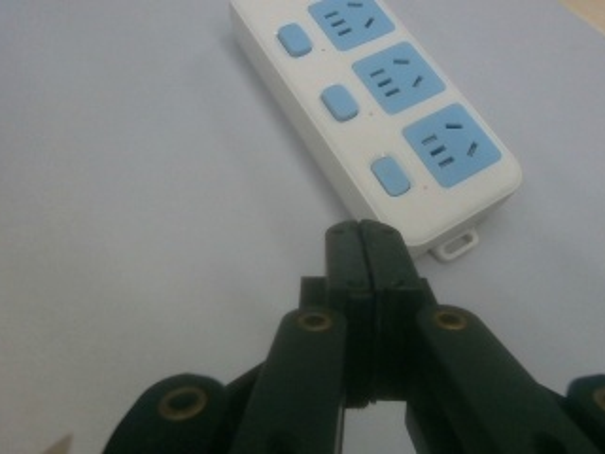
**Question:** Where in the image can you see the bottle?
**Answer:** I'd need a view that shows the bottle, and this one doesn't.

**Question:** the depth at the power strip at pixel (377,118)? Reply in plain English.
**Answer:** The power strip at pixel (377,118) sits about 18.4 cm away.

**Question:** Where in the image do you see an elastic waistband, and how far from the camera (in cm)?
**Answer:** I can't tell, because I don't see any elastic waistband.

